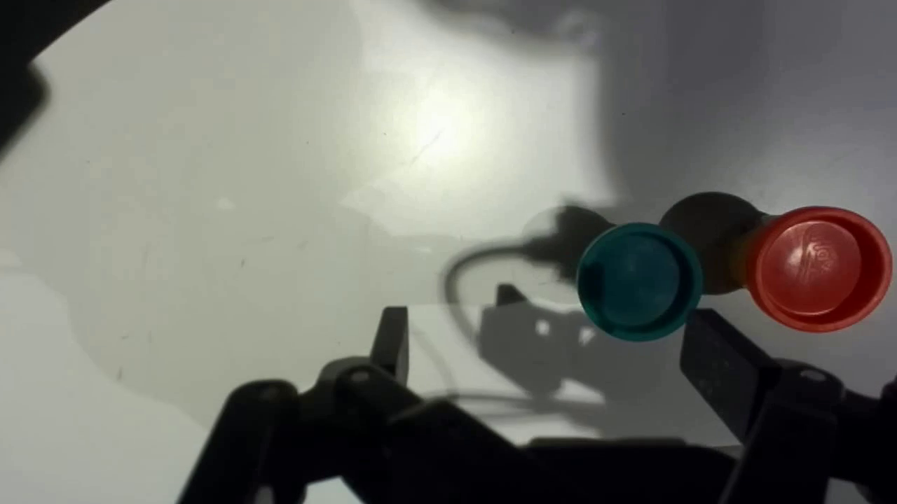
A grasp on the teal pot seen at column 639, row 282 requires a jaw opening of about 5.1 cm.
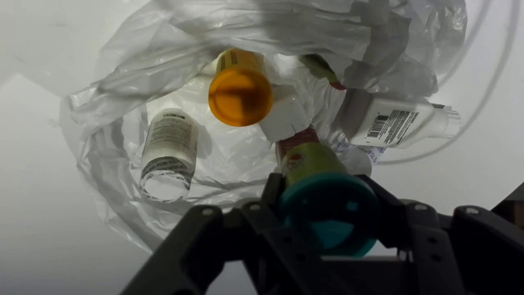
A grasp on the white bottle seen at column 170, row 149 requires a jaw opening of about 4.4 cm.
